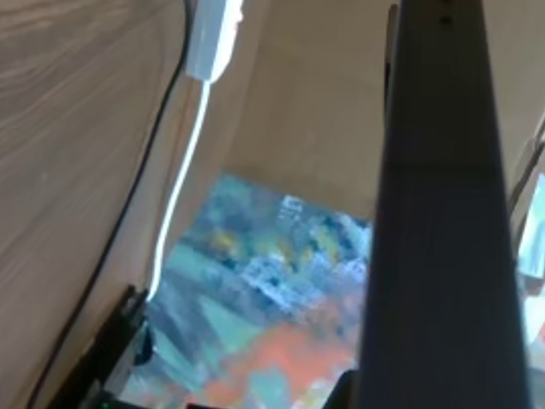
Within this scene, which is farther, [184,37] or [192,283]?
[192,283]

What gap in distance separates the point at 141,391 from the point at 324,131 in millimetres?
635

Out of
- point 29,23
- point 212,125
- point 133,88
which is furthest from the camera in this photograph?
point 212,125

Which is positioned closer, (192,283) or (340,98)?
(340,98)

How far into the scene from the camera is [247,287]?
119.6cm

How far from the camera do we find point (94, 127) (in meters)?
0.414

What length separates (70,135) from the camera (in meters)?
0.380

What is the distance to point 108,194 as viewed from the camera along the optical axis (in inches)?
19.32

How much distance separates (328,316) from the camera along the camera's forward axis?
119.9cm

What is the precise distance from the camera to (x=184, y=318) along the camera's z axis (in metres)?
1.237

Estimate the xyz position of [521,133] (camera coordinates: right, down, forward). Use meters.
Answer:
(0.376, -0.107, 0.953)

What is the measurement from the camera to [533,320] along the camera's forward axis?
112.5 cm

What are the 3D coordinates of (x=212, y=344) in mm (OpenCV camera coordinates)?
(-103, 255, 1261)

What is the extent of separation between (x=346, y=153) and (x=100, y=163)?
616mm

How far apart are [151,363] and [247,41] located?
2.250ft

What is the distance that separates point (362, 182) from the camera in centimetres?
104.0
